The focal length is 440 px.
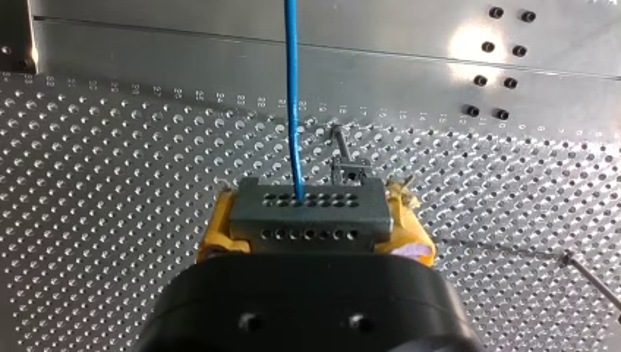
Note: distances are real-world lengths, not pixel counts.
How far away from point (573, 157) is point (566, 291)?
16.7cm

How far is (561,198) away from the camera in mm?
472

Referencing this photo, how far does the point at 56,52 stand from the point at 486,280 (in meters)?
0.510

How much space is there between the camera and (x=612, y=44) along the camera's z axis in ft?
1.354

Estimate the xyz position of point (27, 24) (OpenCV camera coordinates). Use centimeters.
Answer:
(-25.4, -14.1, 39.5)

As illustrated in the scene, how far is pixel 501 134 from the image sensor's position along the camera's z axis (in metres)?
0.444

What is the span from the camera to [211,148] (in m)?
0.446

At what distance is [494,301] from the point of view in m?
0.520

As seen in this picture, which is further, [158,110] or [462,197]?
[462,197]

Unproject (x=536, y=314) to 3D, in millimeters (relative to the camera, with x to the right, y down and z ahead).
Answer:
(273, 160, 529)

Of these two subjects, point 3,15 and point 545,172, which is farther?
point 545,172

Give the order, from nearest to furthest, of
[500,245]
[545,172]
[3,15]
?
[3,15]
[545,172]
[500,245]

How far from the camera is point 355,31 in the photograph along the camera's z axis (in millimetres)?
406

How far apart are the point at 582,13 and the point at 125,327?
1.929ft

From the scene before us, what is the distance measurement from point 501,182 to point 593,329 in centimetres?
24.4

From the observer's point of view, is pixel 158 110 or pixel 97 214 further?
pixel 97 214

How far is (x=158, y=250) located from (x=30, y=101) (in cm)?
19.5

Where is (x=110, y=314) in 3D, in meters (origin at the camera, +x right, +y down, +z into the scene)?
(-0.235, 0.158, 0.521)

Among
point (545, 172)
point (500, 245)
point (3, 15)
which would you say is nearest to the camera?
point (3, 15)

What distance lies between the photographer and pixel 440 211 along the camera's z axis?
0.476 m

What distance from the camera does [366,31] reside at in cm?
40.6

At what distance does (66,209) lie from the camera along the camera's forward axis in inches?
18.46

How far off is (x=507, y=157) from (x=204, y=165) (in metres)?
0.313
